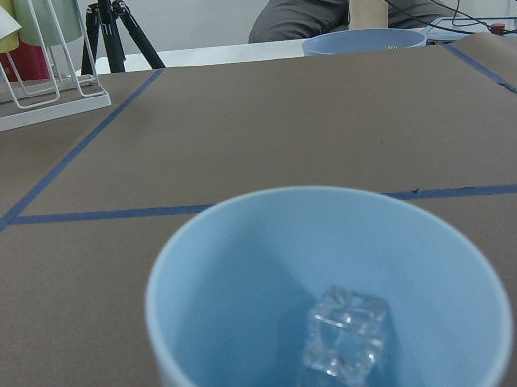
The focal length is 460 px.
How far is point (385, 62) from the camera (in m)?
0.582
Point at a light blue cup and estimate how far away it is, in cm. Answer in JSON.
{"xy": [238, 278], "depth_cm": 15.7}
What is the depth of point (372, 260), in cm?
15.5
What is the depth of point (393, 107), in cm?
43.1
